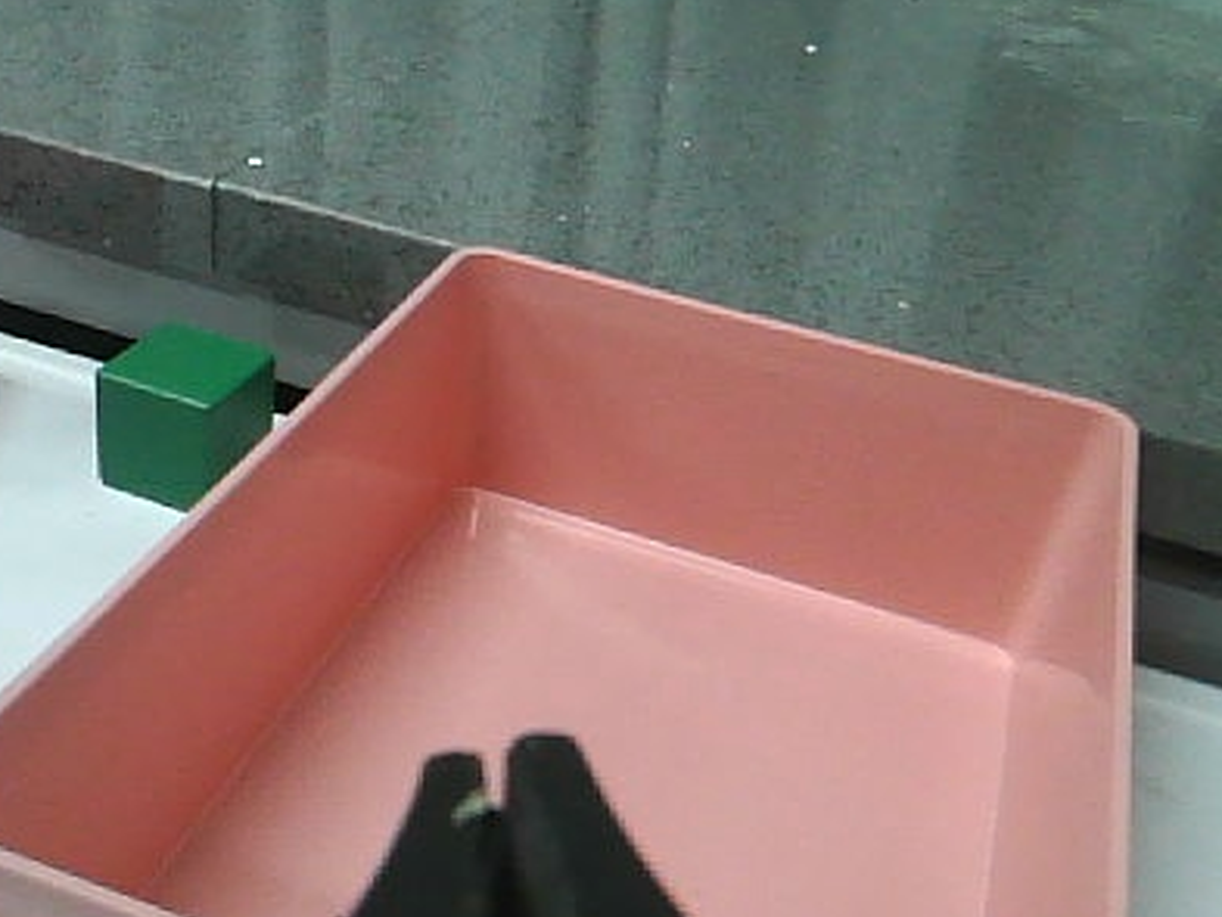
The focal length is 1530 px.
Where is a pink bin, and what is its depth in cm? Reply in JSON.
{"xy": [806, 573], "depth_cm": 56.3}
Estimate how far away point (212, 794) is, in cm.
43.7
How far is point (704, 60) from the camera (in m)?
0.819
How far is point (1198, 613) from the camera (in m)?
0.547
